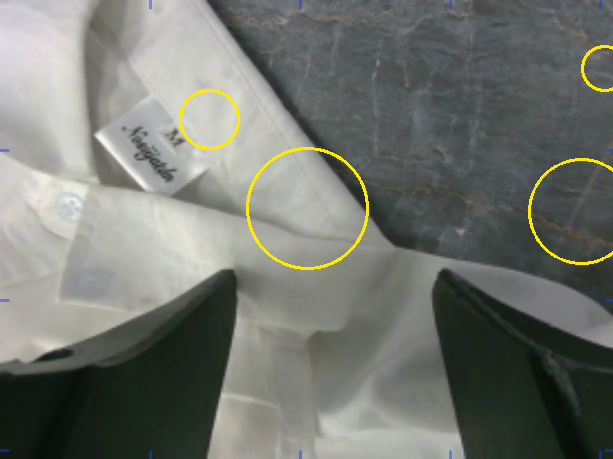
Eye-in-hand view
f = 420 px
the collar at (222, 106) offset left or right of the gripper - left: 4.1cm
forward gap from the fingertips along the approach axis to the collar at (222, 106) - 5.0cm
